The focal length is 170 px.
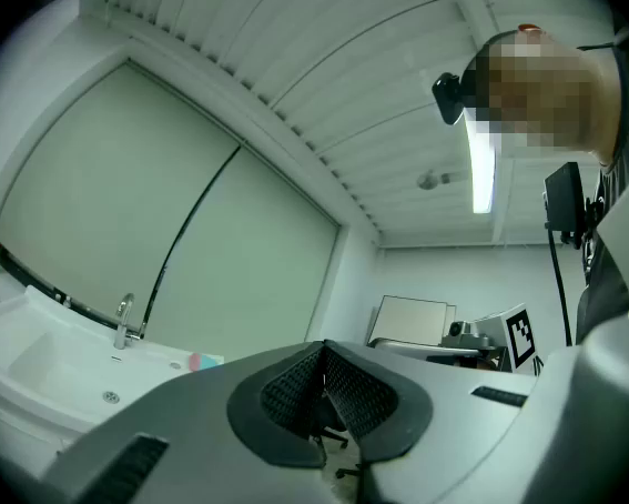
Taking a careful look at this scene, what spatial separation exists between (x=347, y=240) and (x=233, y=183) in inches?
71.12

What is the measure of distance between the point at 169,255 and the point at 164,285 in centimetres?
26.4

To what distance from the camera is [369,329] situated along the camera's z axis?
104.08 inches

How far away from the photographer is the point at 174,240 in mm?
1251

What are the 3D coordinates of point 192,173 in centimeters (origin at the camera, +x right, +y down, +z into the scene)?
(-118.8, -76.9, 135.1)

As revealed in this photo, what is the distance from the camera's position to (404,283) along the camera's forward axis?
8.618ft

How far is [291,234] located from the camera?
2141 mm

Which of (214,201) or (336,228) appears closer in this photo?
(214,201)

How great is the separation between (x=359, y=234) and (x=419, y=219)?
1.053 metres

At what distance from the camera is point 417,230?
276.4cm

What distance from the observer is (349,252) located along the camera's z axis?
2663mm

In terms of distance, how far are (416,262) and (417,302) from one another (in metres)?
0.835

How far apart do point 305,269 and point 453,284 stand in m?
2.227

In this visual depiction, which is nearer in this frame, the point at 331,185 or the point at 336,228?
the point at 331,185

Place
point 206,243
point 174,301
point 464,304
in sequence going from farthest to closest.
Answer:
point 464,304, point 206,243, point 174,301

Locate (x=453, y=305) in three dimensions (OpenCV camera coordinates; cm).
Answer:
(188.2, 72.2, 181.9)

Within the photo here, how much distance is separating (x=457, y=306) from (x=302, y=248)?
92.90 inches

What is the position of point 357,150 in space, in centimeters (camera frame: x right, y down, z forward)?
(51.4, -122.5, 181.2)

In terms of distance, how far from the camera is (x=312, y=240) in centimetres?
238.6

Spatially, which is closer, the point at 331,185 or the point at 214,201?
the point at 214,201

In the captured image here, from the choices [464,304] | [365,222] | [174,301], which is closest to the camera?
[174,301]

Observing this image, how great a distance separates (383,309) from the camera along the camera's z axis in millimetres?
2359

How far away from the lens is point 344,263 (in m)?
2.542
